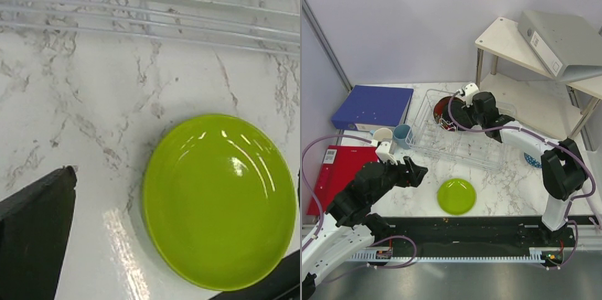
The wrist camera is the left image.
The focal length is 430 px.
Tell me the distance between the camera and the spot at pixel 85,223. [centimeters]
Roughly 34.5 centimetres from the viewpoint.
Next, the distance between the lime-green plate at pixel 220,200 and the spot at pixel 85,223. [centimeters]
I'd say 11.9 centimetres.
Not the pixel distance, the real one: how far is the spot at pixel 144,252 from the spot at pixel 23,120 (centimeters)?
Just about 14.1 centimetres.
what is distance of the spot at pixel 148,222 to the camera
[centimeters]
34.4 centimetres from the camera.
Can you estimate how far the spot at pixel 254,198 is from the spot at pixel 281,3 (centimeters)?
22.6 centimetres or so.
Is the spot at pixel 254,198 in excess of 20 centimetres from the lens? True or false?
True
